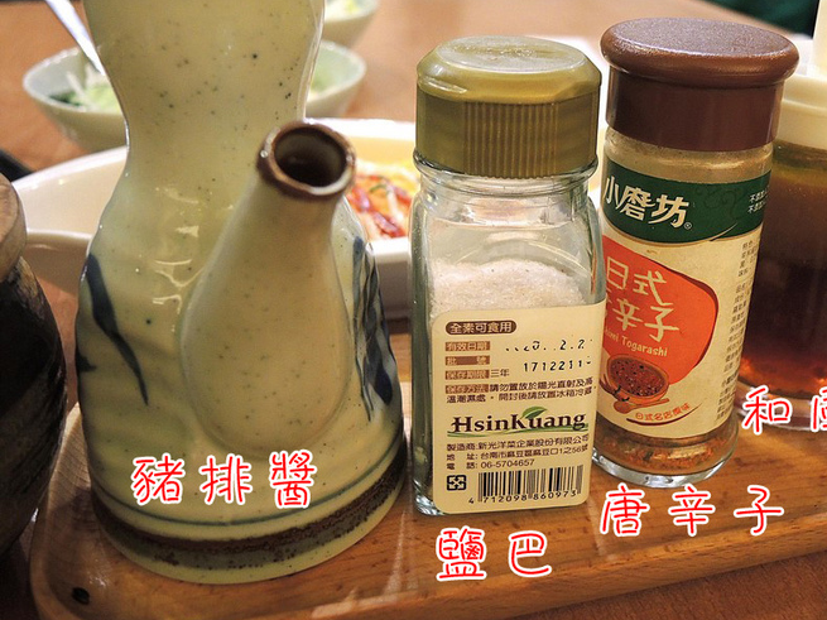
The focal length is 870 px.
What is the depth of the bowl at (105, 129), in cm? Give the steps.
Edges: (23, 90), (363, 82)
True size: about 15.7 cm
Size in pixels = sqrt((363 - 23)^2 + (90 - 82)^2) = 340 px
Depth = focal length * true size / size in pixels = 870 * 15.7 / 340 = 40.2 cm
